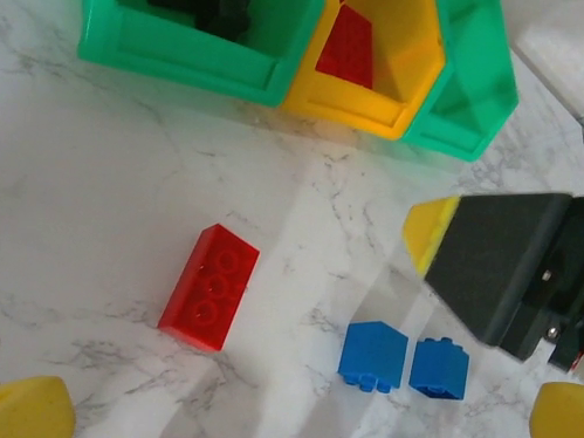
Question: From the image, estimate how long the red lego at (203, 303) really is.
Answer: 7 centimetres.

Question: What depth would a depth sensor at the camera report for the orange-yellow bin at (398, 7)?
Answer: 36 centimetres.

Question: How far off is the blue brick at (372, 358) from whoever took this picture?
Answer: 31 centimetres.

